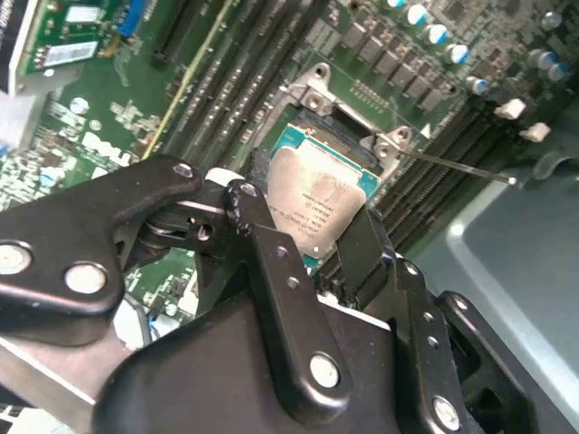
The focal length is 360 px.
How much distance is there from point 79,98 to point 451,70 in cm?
19.1

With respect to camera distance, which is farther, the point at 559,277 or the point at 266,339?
the point at 559,277

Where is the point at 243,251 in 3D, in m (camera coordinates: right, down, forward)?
(-0.012, 0.009, 0.090)

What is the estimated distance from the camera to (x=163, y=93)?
183 mm

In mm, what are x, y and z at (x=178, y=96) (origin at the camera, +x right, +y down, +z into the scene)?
(-47, -51, 152)

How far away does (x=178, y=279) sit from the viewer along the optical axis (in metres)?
0.240

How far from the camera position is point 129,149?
197 mm

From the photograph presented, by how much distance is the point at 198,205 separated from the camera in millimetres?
102

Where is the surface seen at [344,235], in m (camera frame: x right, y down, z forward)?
(0.023, 0.008, 0.153)

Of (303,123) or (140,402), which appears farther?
(303,123)

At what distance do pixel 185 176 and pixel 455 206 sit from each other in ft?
0.582

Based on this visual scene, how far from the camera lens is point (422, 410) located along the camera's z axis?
0.212 feet

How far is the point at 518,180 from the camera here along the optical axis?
0.203 m

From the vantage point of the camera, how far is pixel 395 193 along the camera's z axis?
0.211 meters

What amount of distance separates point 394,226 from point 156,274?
0.516 ft

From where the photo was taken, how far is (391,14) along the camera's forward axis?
17.0 centimetres

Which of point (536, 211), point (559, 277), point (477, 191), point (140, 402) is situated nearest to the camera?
point (140, 402)

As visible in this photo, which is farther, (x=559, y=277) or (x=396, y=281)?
(x=559, y=277)

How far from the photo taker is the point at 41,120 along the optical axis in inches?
7.35

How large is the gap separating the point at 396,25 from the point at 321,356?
0.545 feet

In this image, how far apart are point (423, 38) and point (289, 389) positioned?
17.7 centimetres

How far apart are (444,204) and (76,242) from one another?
0.664 ft

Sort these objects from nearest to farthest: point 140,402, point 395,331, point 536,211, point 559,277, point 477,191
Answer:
point 140,402 < point 395,331 < point 559,277 < point 536,211 < point 477,191
